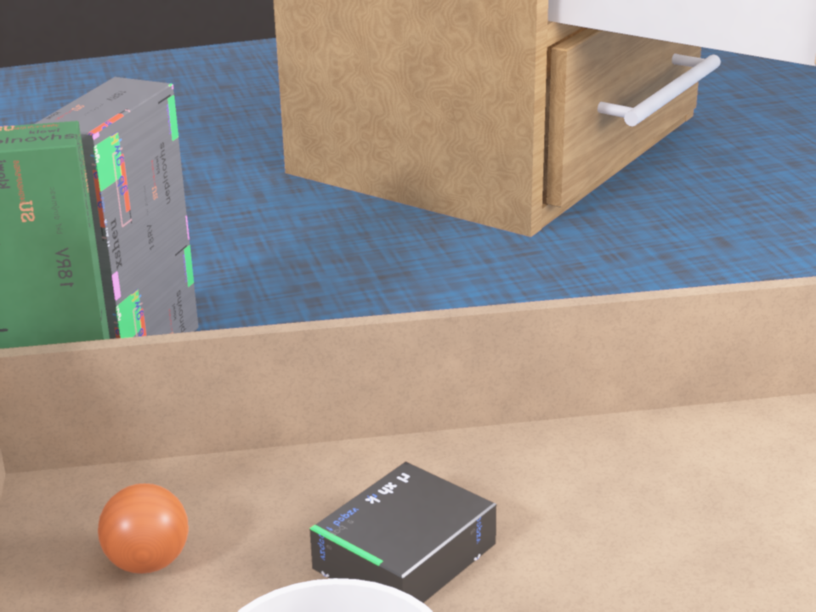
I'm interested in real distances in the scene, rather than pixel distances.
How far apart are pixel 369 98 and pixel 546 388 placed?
34.5 centimetres

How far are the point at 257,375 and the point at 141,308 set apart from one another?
115 millimetres

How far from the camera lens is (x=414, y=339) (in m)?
0.736

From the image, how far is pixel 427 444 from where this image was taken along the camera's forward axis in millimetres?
755

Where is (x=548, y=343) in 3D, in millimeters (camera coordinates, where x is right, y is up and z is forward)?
(77, -21, 750)

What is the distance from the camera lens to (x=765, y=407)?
78.1 centimetres

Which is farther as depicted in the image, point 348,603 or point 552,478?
point 552,478

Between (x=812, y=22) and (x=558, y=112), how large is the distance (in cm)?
19.3

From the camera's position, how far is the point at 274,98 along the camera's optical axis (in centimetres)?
126.0

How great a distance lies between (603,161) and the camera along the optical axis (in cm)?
103.5

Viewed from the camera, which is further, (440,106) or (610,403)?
(440,106)

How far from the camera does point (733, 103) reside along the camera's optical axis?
48.25 inches

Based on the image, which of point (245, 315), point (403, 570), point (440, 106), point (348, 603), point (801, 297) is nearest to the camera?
point (348, 603)

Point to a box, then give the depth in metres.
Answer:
(405, 533), 0.644 metres

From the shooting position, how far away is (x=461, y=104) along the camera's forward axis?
38.48 inches

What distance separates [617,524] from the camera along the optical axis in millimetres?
689

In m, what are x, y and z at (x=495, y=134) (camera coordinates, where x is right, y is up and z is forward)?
(0.062, 0.122, 0.972)

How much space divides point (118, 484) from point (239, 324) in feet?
0.604
